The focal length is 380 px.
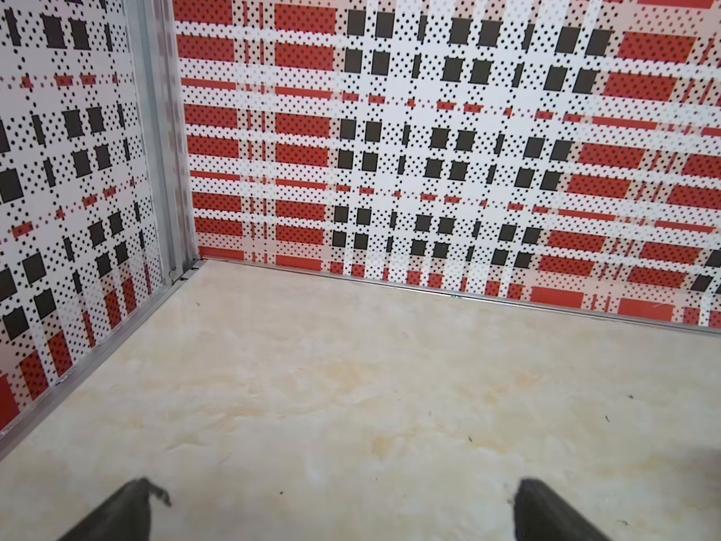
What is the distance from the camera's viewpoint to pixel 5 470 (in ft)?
0.76

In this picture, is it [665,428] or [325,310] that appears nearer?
[665,428]

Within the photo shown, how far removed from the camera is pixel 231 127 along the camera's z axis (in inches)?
18.95

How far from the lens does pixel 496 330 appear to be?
448mm

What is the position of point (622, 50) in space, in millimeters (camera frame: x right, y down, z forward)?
(271, -214, 428)

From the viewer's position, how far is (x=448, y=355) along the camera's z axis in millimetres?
396

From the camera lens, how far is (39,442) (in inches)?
9.95

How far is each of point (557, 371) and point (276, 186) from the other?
387mm

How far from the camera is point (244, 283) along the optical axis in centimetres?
48.8

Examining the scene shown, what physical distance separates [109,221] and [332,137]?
277 millimetres

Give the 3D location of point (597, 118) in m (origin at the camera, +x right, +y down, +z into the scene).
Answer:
(0.263, -0.158, 0.455)

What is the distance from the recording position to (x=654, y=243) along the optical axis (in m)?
0.51

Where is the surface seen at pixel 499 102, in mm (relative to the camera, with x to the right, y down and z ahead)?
(155, -178, 454)

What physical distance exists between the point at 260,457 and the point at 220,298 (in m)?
0.23

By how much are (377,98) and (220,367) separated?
1.093 ft

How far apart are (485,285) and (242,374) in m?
0.35

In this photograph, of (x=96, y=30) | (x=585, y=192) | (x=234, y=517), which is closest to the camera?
(x=234, y=517)

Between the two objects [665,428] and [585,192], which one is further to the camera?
[585,192]

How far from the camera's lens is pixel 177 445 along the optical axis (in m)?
0.27

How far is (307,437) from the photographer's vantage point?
286mm

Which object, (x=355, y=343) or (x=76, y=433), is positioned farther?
(x=355, y=343)

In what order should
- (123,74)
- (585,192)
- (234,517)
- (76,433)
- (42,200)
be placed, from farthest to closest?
(585,192) > (123,74) > (42,200) > (76,433) > (234,517)

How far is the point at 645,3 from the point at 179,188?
557 mm
